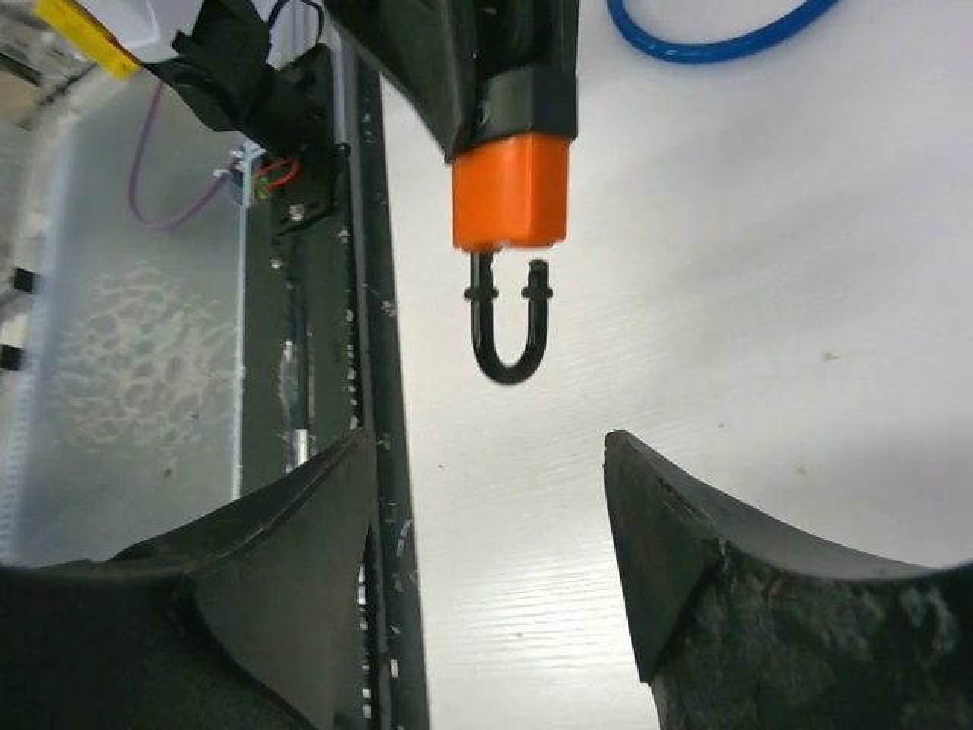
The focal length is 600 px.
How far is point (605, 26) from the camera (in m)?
0.43
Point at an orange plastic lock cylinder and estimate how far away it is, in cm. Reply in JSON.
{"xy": [508, 181], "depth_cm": 14.9}
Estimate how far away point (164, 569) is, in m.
0.06
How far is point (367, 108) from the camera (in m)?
0.54
